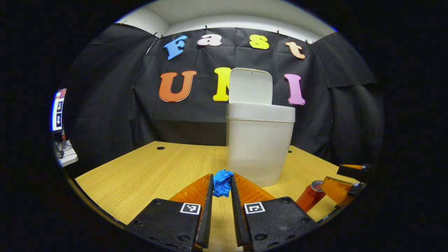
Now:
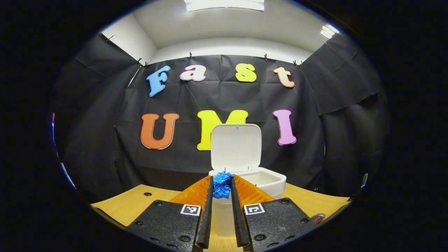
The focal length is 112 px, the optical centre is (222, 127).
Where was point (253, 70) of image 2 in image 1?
[266, 41]
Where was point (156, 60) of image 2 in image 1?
[171, 32]
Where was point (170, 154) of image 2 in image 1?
[187, 106]
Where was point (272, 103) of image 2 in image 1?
[283, 68]
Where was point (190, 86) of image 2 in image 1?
[207, 50]
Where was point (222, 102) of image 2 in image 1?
[237, 62]
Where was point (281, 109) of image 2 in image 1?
[292, 73]
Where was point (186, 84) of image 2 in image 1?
[203, 48]
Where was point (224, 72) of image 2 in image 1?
[239, 40]
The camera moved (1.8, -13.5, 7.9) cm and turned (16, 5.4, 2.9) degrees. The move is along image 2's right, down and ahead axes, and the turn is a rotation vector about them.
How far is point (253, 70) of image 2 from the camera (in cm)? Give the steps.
Same point in image 1: (266, 41)
Lens distortion: too large to triangulate
Depth ≈ 81.4 cm
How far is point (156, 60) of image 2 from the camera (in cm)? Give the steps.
Same point in image 1: (171, 32)
Lens distortion: too large to triangulate
Depth ≈ 83.0 cm
